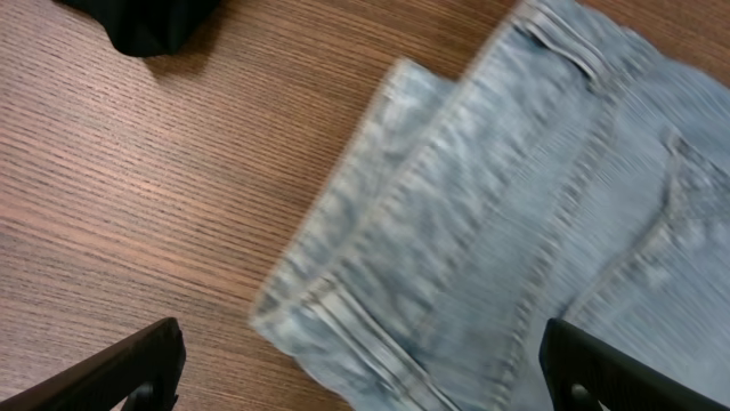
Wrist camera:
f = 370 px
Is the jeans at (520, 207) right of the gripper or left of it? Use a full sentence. The lateral correction needed for the jeans at (520, 207) is to the right.
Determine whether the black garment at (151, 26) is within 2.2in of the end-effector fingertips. No.
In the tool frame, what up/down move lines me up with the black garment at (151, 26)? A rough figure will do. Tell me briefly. Move 7cm up.
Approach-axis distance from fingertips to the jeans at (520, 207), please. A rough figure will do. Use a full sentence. The fingertips would come level with the jeans at (520, 207) after a forward move of 9cm.
